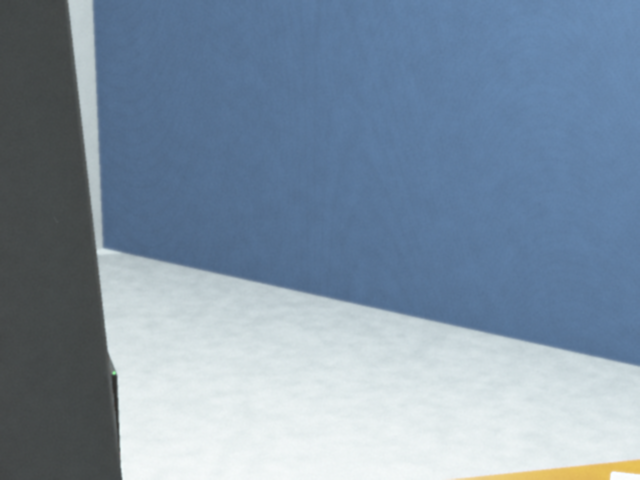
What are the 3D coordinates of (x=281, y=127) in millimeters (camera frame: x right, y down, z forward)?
(-144, -421, 4651)

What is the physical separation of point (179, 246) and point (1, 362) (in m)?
4.69

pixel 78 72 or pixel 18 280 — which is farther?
pixel 78 72

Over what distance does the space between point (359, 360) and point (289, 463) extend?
821 mm

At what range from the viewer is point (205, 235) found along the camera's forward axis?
196.84 inches

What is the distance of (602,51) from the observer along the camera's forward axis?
12.521ft

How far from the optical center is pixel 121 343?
4159 millimetres

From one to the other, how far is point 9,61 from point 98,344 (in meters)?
0.11

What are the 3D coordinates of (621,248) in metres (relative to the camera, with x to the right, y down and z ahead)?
(0.946, 0.027, 3.904)

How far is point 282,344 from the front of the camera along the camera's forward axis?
415.2 cm

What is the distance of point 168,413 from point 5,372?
3171 mm

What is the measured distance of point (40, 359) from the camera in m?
0.44

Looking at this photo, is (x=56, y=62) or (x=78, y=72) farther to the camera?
(x=78, y=72)

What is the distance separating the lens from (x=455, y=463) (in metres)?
3.23

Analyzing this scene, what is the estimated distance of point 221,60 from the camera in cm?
476.8

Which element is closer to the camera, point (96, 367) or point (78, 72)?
point (96, 367)

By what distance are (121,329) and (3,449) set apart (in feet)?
12.84

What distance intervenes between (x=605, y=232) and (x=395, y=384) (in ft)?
2.72

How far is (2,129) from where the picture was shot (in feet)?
1.41

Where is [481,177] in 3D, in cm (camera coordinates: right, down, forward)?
(54.1, -20.9, 416.5)

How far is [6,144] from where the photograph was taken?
0.43 metres
